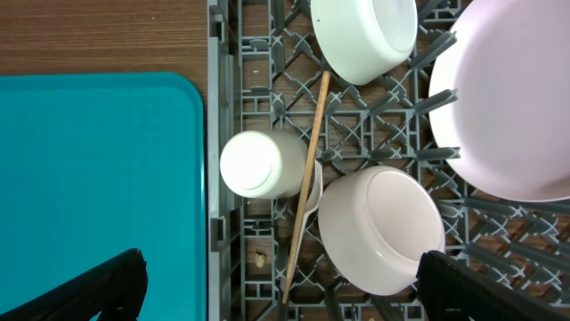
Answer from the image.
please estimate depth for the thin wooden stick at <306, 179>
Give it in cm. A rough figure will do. 29 cm
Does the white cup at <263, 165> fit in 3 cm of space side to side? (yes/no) no
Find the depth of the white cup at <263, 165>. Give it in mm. 238 mm
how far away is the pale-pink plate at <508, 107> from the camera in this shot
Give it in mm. 253 mm
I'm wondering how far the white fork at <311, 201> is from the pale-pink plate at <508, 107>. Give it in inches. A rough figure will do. 8 in
